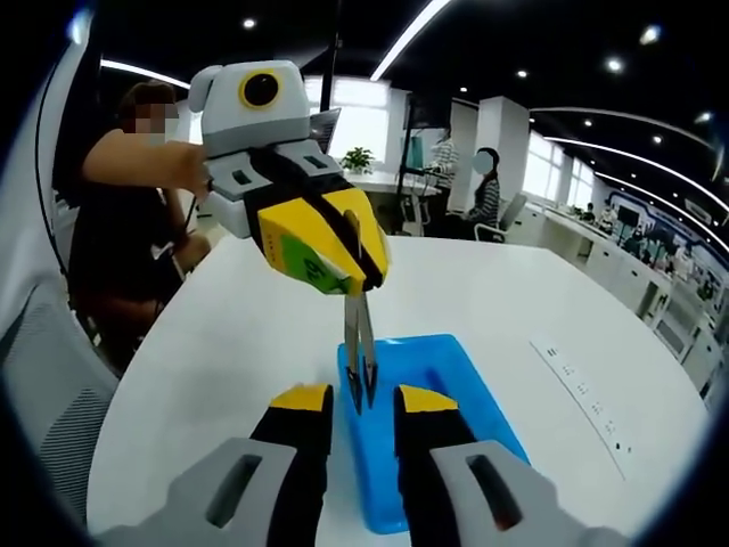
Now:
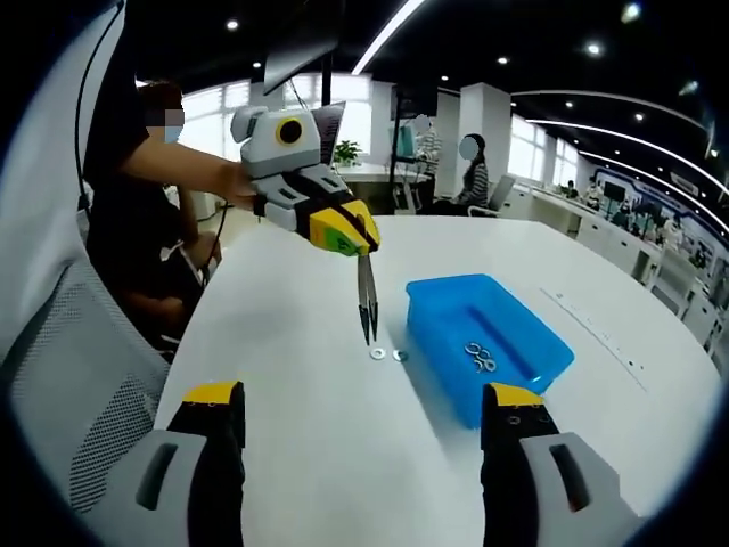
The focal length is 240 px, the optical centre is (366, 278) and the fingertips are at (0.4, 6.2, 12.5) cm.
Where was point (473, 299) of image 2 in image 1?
[434, 361]
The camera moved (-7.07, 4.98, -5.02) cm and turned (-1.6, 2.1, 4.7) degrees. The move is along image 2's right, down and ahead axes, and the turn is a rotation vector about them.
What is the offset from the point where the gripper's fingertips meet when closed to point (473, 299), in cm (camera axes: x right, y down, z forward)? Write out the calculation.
Same point in image 1: (434, 361)
Lens distortion: too large to triangulate
Estimated depth ≈ 29.8 cm
Right of the camera ≈ 14.3 cm
Down from the camera ≈ 2.8 cm
Offset = (right, down, depth) - fingertips = (14.3, 2.8, 29.8) - (0.4, 6.2, 12.5) = (13.9, -3.4, 17.3) cm
Between the fingers? no
